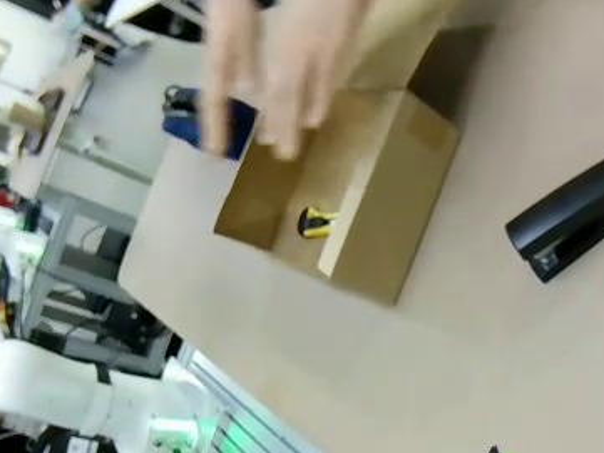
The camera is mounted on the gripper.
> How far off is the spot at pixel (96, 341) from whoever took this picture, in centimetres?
That's 250.6 cm.
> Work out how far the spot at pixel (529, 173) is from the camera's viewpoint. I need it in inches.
Roughly 19.6 in from the viewpoint.
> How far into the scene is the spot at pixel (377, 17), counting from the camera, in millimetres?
626 mm.
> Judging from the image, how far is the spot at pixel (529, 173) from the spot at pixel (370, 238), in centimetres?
~15.1 cm
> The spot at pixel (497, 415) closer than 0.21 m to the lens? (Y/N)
N
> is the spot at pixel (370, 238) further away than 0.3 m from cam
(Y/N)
Y
